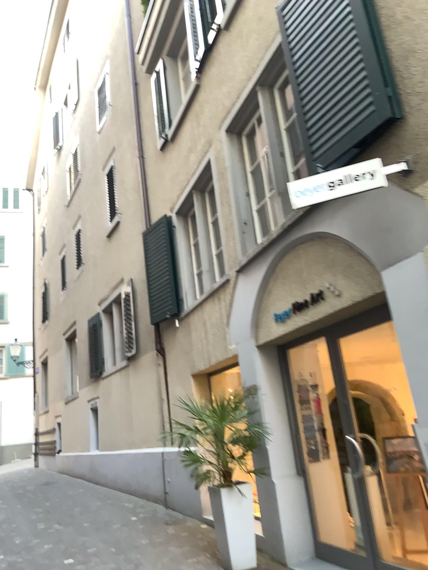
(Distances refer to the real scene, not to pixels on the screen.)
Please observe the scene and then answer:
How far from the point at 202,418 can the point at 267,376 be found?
75 centimetres

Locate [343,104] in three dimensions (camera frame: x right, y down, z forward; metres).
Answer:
(0.85, -1.19, 3.17)

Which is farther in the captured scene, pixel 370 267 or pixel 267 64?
pixel 267 64

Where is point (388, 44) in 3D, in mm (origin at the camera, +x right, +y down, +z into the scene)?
(1082, -1495, 2984)

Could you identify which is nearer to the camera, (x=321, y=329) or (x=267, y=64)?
(x=321, y=329)

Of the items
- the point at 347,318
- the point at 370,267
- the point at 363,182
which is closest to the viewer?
the point at 363,182

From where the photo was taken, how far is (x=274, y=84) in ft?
15.8

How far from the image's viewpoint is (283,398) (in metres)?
4.63

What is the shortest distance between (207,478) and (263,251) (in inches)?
86.5

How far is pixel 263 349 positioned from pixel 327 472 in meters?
1.34

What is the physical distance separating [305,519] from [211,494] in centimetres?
93

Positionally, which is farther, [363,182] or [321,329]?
[321,329]

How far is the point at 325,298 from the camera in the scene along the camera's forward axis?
12.2 feet

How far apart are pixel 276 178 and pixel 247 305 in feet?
4.29

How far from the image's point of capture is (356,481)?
374 centimetres

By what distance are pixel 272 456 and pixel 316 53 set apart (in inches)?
135

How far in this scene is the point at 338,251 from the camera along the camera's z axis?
140 inches

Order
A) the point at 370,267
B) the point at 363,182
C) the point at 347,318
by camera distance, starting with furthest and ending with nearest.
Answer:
the point at 347,318 → the point at 370,267 → the point at 363,182

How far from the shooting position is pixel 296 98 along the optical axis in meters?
3.67

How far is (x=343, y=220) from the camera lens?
3.47 metres

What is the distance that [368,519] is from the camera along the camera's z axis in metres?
3.64

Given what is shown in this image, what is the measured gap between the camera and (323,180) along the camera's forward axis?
2943 mm

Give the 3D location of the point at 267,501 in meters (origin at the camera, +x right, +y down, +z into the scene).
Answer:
(0.48, 1.99, 4.35)
